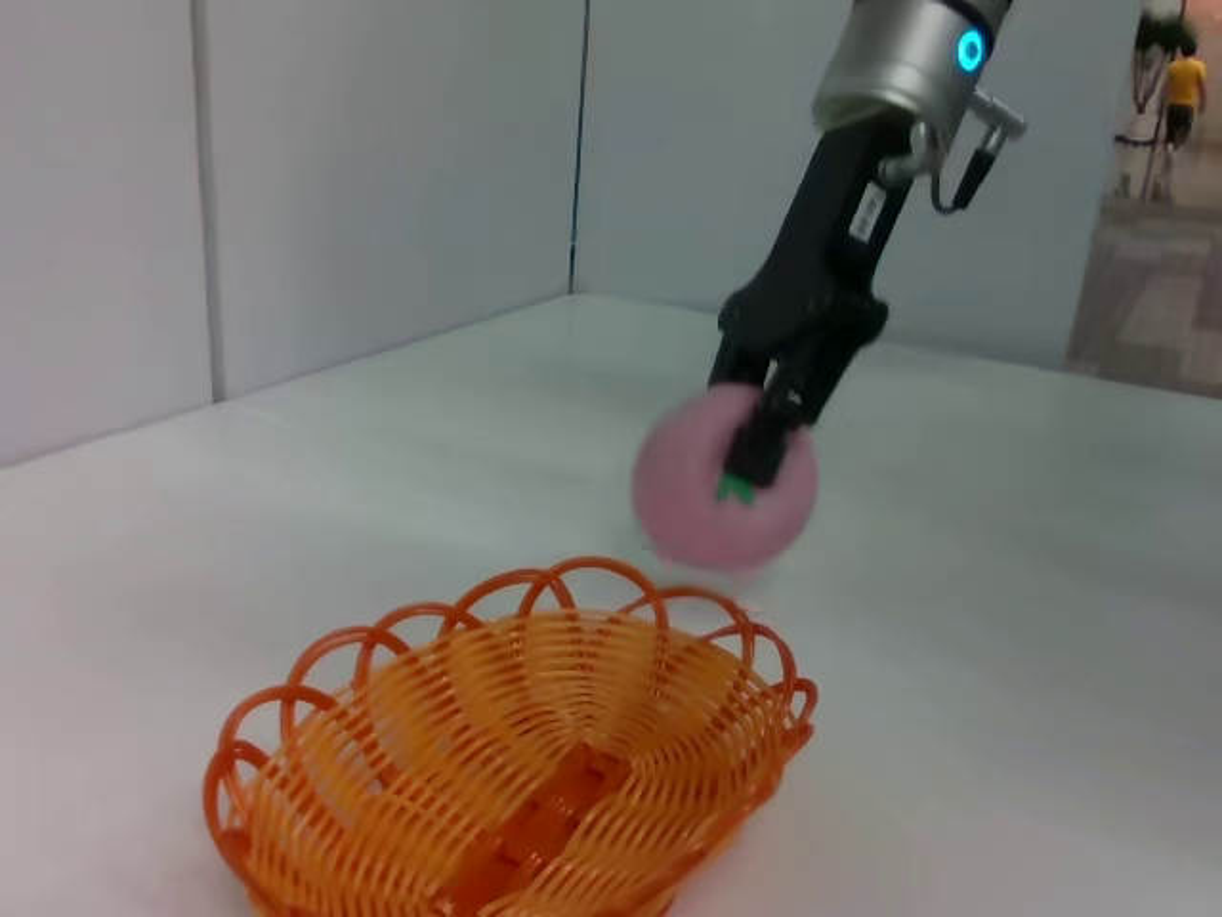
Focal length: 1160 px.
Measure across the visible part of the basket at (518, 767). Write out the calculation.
Actual span ≈ 14.2 cm
Opposite edges: (220, 736), (810, 736)
Span in pixels = 810 - 220 = 590 px
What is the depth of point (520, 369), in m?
0.712
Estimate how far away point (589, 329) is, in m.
0.812
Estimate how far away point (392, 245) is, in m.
0.704
